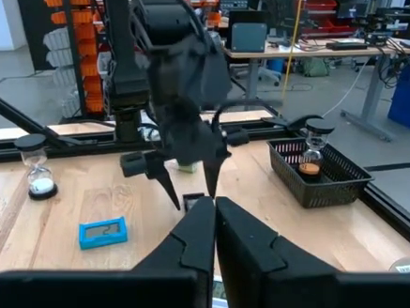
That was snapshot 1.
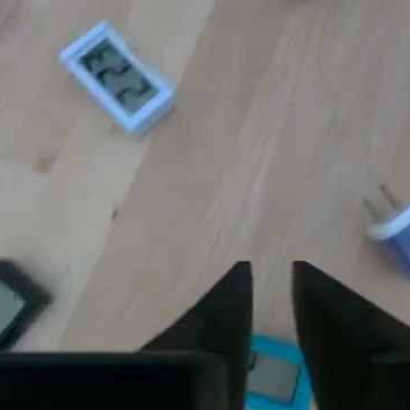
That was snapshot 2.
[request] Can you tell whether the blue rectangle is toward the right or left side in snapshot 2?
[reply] right
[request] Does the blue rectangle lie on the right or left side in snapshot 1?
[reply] left
